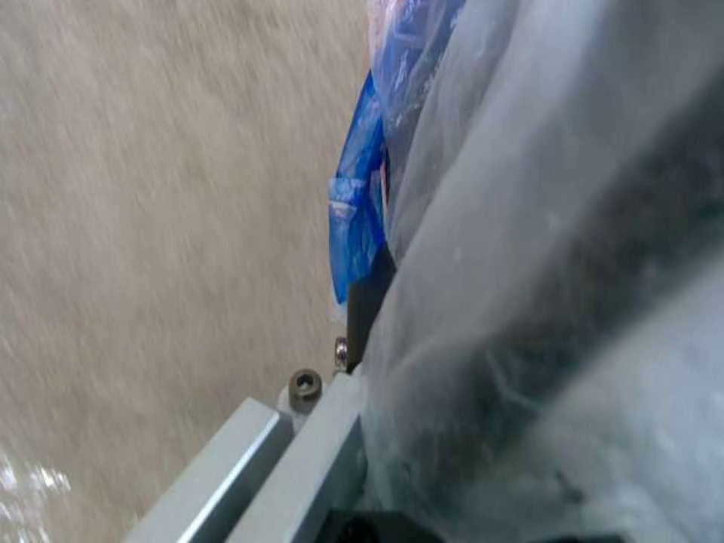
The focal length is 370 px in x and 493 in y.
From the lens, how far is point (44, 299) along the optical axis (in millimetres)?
273

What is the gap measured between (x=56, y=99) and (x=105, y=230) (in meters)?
0.080

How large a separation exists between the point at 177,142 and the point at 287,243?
11.3cm

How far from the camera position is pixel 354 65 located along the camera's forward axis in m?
0.371

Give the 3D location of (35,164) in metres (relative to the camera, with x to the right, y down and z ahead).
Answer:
(-0.243, -0.060, 0.271)

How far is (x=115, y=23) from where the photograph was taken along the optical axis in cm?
29.0

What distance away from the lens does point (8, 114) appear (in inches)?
10.42

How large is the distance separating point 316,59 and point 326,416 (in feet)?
1.076

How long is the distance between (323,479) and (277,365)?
0.927 ft

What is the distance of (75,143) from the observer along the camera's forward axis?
0.281 metres

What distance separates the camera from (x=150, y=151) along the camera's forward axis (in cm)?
30.0

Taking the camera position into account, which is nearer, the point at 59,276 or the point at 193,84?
the point at 59,276

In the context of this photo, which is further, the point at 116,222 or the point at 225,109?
the point at 225,109

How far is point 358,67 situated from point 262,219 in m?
0.154

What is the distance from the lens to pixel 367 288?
4.71 inches

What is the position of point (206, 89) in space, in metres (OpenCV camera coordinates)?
(-0.135, -0.119, 0.317)

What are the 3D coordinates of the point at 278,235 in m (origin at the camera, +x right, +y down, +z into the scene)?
(-0.077, -0.025, 0.342)

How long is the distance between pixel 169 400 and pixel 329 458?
284 millimetres

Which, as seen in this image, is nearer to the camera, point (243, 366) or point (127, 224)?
point (127, 224)

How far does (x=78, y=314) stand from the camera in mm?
281

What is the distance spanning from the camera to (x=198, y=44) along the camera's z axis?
0.314 metres
